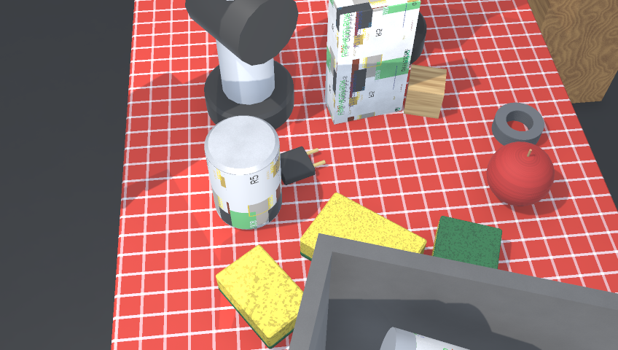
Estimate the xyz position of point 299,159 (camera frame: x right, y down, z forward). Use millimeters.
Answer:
(-11, -18, 778)

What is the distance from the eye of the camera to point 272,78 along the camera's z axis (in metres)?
0.79

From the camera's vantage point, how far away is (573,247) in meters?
0.73

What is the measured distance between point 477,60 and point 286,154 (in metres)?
0.30

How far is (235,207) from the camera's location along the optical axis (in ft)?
2.31

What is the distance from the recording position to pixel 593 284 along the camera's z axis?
2.317ft

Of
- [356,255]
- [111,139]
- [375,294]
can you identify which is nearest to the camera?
[356,255]

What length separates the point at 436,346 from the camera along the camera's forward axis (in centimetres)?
48.7

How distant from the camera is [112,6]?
1999 millimetres

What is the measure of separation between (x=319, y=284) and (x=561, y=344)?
19.5cm

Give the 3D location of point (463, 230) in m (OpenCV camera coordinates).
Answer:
(0.160, 0.058, 0.709)

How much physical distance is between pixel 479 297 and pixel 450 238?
22.5 centimetres

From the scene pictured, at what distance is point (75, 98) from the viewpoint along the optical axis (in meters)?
1.79

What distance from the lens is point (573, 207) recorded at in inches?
29.96

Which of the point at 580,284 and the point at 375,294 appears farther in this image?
the point at 580,284

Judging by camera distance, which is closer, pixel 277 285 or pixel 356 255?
pixel 356 255

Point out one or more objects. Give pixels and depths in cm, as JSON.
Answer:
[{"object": "box", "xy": [368, 56], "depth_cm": 74.7}, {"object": "cube", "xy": [425, 91], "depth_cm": 80.3}]

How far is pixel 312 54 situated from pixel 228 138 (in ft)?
0.87
